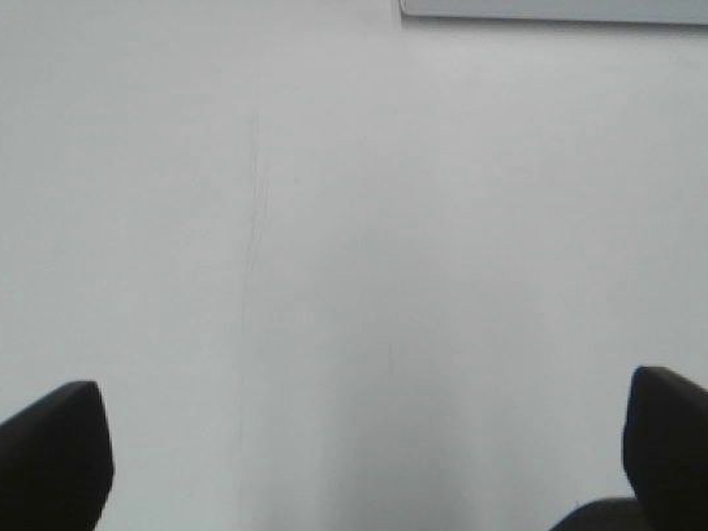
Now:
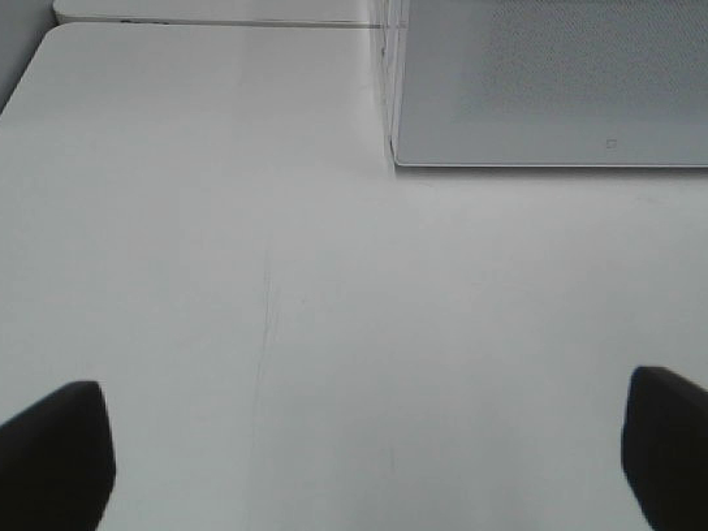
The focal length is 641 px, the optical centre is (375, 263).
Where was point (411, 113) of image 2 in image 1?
out of view
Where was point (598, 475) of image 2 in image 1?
[605, 379]
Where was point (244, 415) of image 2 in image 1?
[229, 307]
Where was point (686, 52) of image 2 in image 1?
out of view
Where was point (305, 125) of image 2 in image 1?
out of view
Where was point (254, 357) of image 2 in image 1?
[240, 241]
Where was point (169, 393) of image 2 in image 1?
[147, 280]
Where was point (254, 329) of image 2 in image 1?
[239, 210]
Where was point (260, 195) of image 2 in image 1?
[244, 46]
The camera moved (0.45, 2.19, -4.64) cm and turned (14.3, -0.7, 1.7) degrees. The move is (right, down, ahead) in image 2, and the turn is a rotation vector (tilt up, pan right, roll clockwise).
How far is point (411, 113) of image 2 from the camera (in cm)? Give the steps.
In image 1: out of view, so can't triangulate
Depth by eye ≈ 48.2 cm
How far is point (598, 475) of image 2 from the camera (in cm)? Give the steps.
In image 1: (605, 379)
Lens distortion: small
Without the rotation = (605, 379) rotated by (-14.3, 0.7, -1.7) degrees = (639, 549)
Shift in y = 549 - 475 = 74 px
Pixels from centre = 549 - 263 = 286 px
Depth = (focal length * move down - pixels from centre * move ahead) / shift = (641 * 2.19 - 286 * (-4.64)) / 74 = (1403.79 - (-1327.04)) / 74 = 2730.83 / 74 = 36.9 cm
